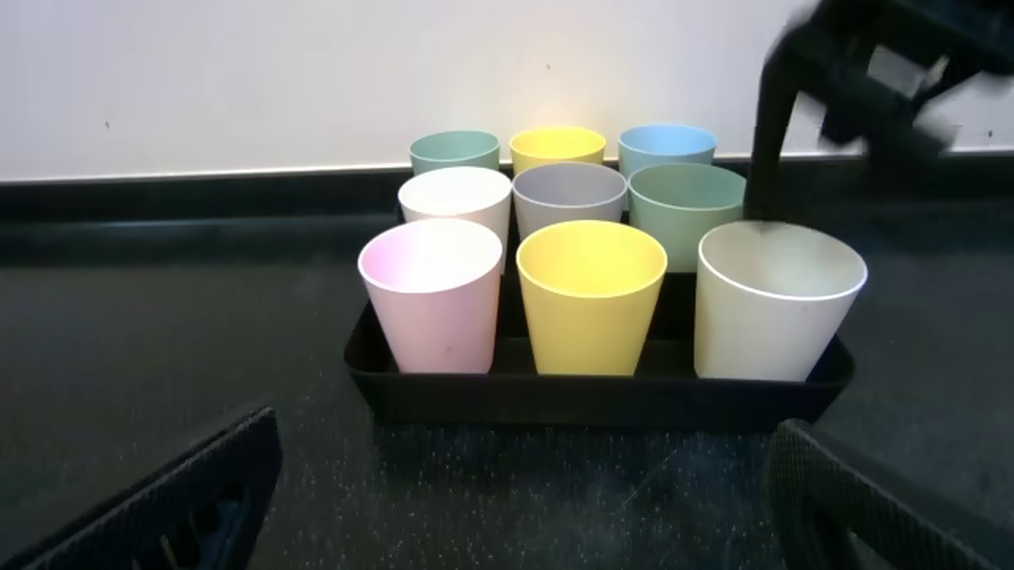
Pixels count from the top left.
Can the hand, opened 1 inch, get around the yellow cup at column 593, row 262? (yes/no)

No

is the pink cup at column 431, row 260 over 5.7 inches wide
(yes/no)

No

